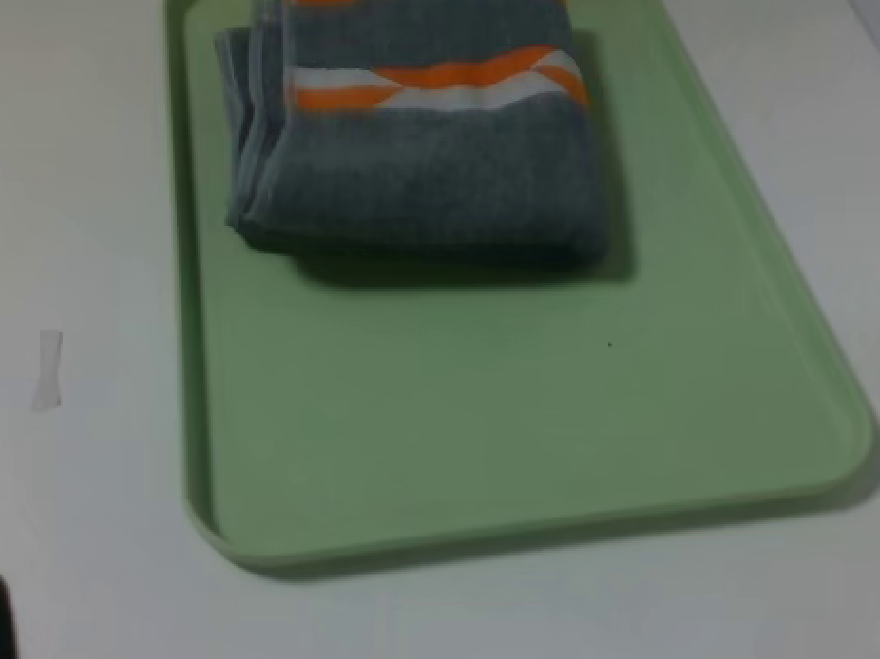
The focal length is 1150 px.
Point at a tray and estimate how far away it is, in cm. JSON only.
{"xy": [379, 405], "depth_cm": 44.8}
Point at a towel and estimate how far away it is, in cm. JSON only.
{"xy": [417, 99], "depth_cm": 48.9}
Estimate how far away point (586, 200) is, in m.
0.478
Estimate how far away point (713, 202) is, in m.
0.520
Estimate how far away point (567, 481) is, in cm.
42.8
